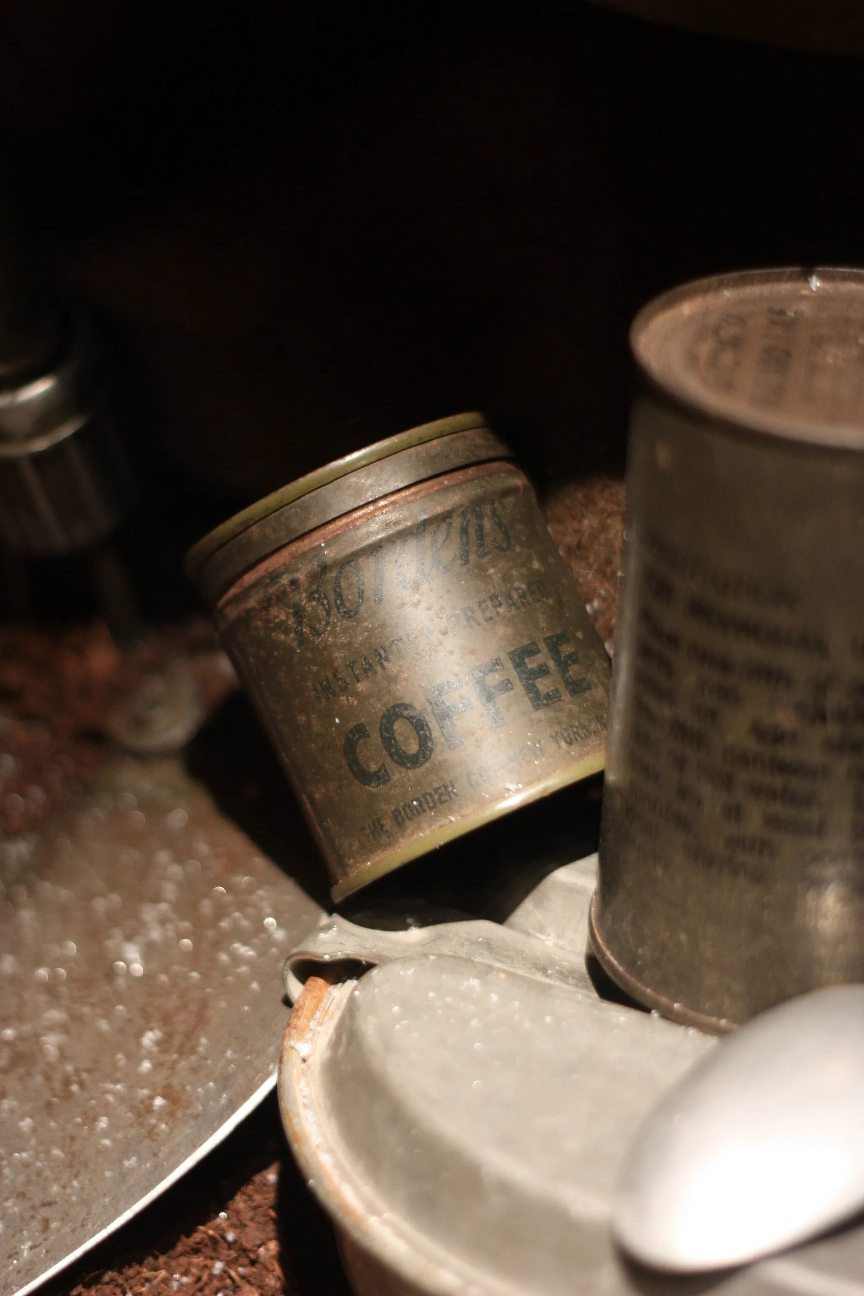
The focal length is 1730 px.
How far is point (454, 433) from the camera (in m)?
0.335
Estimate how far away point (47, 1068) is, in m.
0.355
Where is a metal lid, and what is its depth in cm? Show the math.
Position in the image: (336, 495)
Edge pixels: (185, 568), (483, 423)
Apparent size = √((483 − 185)² + (568 − 423)²) = 331 px
Real size ≈ 6.3 cm
Distance from the camera = focal length × real size / apparent size = 1730 × 6.3 / 331 = 32.9 cm
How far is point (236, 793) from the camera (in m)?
0.421
